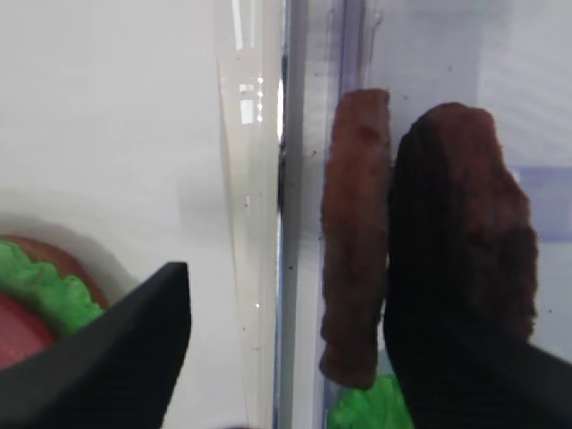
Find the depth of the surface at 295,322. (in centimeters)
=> Roughly 21 cm.
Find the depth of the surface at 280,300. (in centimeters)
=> Roughly 21 cm.
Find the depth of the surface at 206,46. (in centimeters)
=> Roughly 18 cm.
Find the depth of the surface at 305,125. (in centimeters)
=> Roughly 19 cm.
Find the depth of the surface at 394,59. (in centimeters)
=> Roughly 18 cm.
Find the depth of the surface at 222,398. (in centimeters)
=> Roughly 22 cm.
